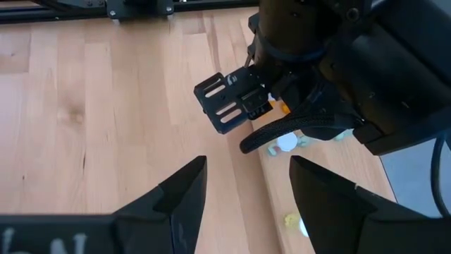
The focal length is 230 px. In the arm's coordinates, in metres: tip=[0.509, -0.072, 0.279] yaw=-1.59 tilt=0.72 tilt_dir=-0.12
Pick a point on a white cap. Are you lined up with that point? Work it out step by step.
White cap: at (287, 140)
Where the gripper would land if it went straight down: (214, 196)
Gap right in the picture ≈ 0.091 m
Gap up in the picture ≈ 0.066 m
Picture right, in the arm's axes = (cos(yaw), sin(yaw)) = (cos(-1.59), sin(-1.59)) = (-0.019, -1.000)
Picture up, in the arm's axes = (-sin(yaw), cos(yaw)) = (1.000, -0.019)
Move = gap right * picture right + gap up * picture up = 0.091 * (-0.019, -1.000) + 0.066 * (1.000, -0.019) = (0.064, -0.092) m
Target = tip + move = (0.509, -0.072) + (0.064, -0.092) = (0.573, -0.164) m
Length of the move = sqrt(0.064^2 + (-0.092)^2) = 0.112 m
Lined up (within 0.02 m)? 0.112 >= 0.02, so no
